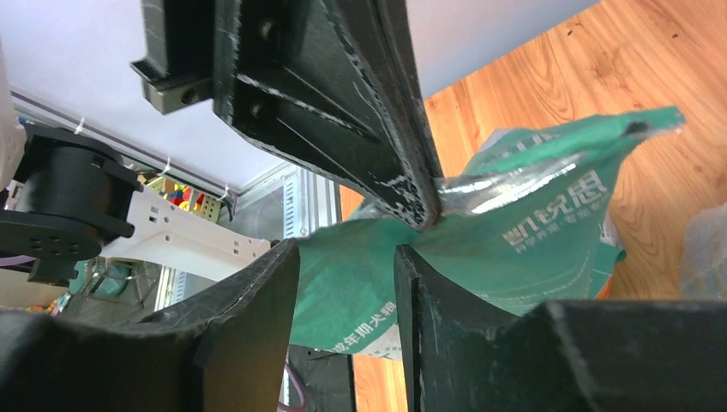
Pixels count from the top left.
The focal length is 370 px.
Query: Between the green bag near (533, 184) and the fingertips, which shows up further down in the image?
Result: the fingertips
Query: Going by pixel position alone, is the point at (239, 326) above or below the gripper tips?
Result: below
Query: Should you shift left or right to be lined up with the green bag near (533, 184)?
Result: right
